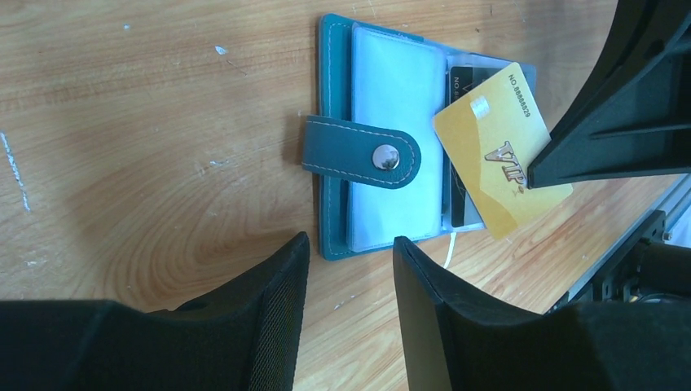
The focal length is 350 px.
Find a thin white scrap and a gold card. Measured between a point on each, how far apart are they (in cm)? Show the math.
Thin white scrap: pixel (8, 150), depth: about 9.6 cm
Gold card: pixel (493, 133), depth: about 18.6 cm
Gap in the image plane: about 17.1 cm
Depth gap = 18.6 - 9.6 = 9.0 cm
Straight-line distance = sqrt(gap in the image plane^2 + depth gap^2) = sqrt(17.1^2 + 9.0^2) = 19.3 cm
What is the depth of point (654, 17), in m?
0.168
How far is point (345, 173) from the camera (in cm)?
13.0
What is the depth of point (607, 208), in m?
0.355
